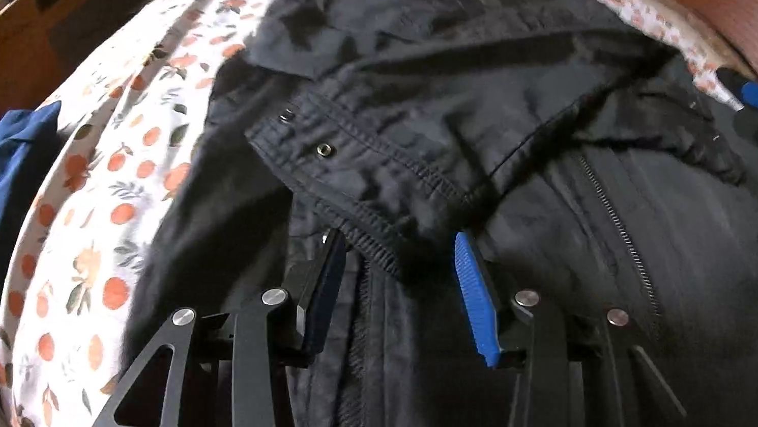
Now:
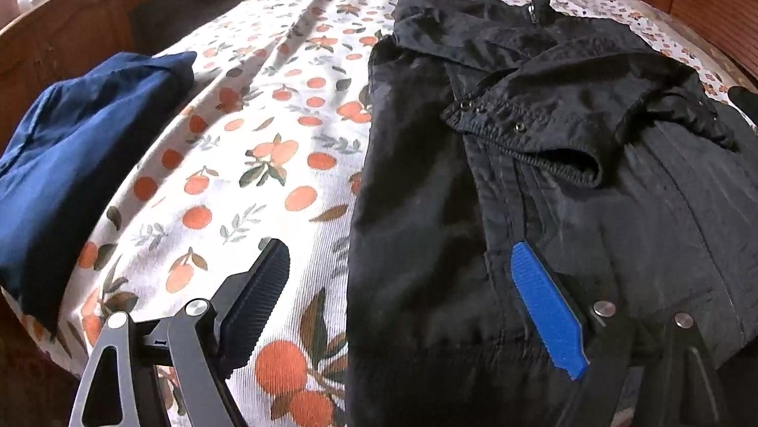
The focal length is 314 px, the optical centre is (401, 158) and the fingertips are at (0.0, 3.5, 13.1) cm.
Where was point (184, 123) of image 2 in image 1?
[35, 216]
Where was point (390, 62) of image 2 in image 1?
[231, 92]
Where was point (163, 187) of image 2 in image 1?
[26, 304]
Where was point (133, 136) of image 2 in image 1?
[3, 238]
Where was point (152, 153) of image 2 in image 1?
[14, 261]
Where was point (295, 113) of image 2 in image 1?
[118, 194]
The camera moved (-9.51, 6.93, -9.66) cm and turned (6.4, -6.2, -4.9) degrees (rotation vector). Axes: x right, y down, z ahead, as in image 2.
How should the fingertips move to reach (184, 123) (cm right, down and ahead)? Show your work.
Match in image 1: (35, 216)
Lens distortion: too large to triangulate
Depth by eye ≈ 23.7 cm
Right of the camera ≈ -19.9 cm
Down from the camera ≈ -3.2 cm
Offset = (right, down, depth) - fingertips = (-19.9, -3.2, 23.7) - (0.0, 3.5, 13.1) = (-19.9, -6.7, 10.6) cm
Between the fingers? no
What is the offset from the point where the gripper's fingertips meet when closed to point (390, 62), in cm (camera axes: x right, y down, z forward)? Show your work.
Match in image 1: (231, 92)
Lens distortion: too large to triangulate
Depth by eye ≈ 34.0 cm
Right of the camera ≈ -1.2 cm
Down from the camera ≈ -10.7 cm
Offset = (right, down, depth) - fingertips = (-1.2, -10.7, 34.0) - (0.0, 3.5, 13.1) = (-1.2, -14.2, 20.9) cm
Between the fingers? no
